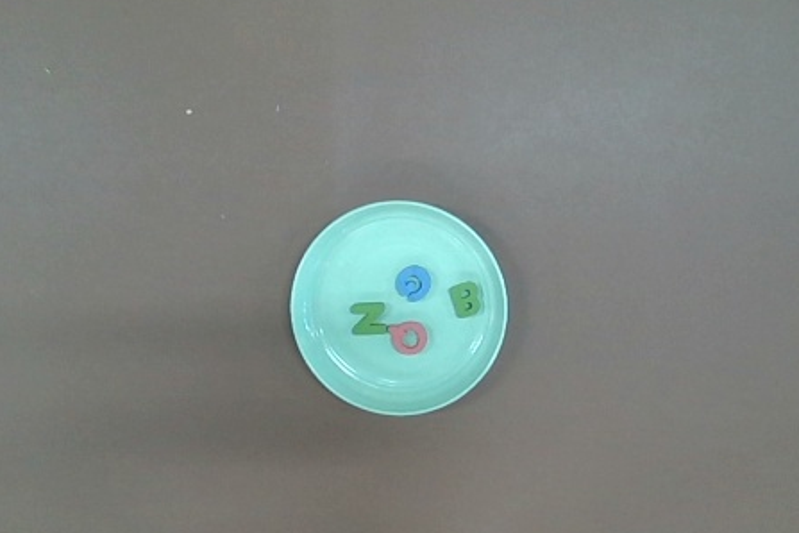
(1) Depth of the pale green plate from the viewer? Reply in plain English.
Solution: 652 millimeters, roughly.
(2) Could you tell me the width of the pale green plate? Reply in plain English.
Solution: roughly 198 millimeters
